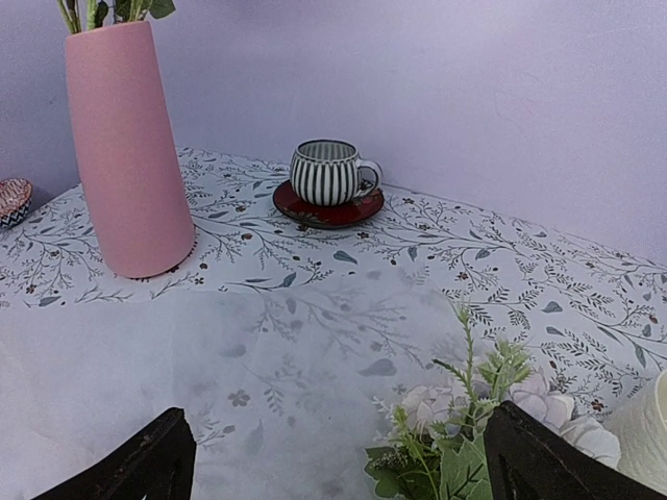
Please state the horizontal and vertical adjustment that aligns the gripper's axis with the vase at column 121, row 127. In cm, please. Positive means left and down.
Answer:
19.7, -7.1
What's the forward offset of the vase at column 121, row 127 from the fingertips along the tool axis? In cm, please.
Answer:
23.3
